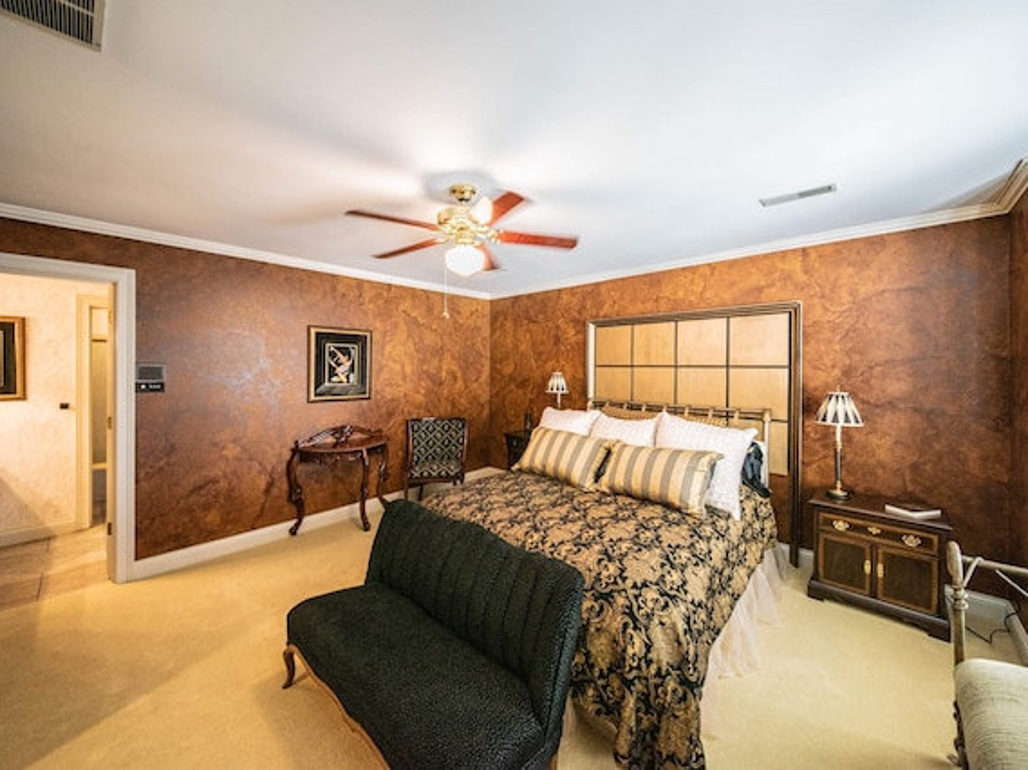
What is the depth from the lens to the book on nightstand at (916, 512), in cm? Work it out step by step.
Edges: (884, 508), (942, 516)
Physical size across the line of sight ~ 35.2 cm
Size in pixels = sqrt((942 - 884)**2 + (516 - 508)**2) = 59 px
Focal length ~ 420 px
Depth = focal length * physical size / size in pixels = 420 * 35.2 / 59 = 250.6 cm
